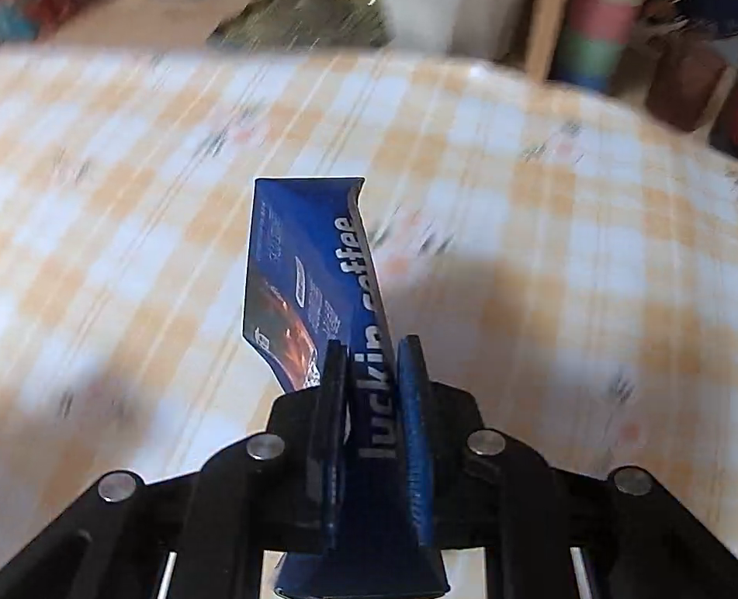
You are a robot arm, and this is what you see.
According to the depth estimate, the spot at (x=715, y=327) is 26.9 cm from the camera.
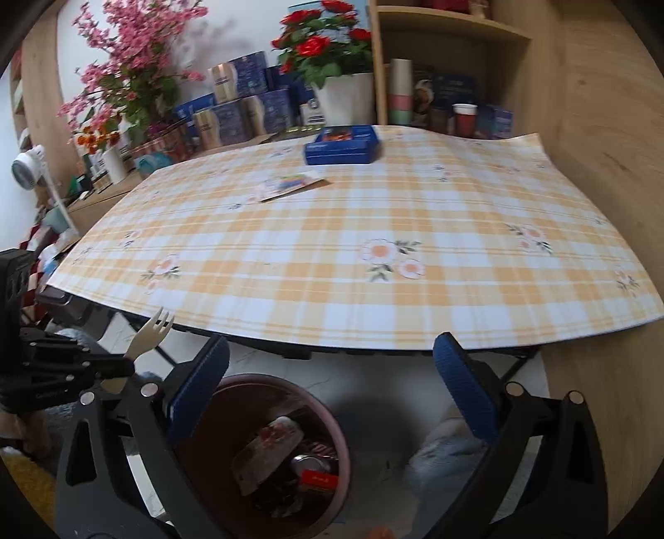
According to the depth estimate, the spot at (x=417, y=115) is 60.4 cm from the camera.
